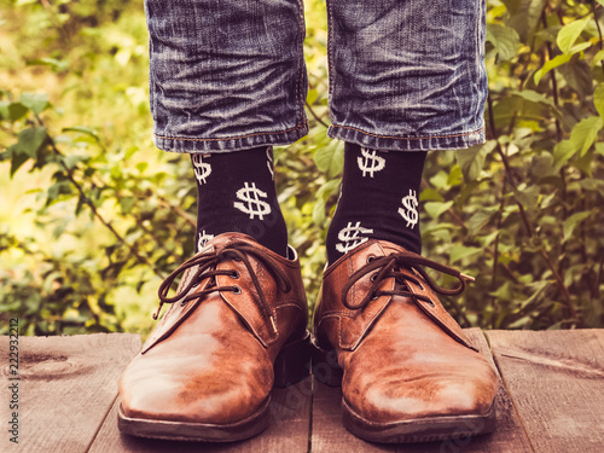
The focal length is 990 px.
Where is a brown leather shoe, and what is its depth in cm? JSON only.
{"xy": [220, 347], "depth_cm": 76.0}
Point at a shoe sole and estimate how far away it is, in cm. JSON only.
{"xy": [226, 433], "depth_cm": 71.8}
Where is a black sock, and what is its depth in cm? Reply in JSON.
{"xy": [377, 201], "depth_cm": 85.2}
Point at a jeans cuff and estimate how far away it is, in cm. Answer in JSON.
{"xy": [407, 140], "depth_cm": 82.3}
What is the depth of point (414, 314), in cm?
79.4
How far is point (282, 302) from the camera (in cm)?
83.1
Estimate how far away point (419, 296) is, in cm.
80.4
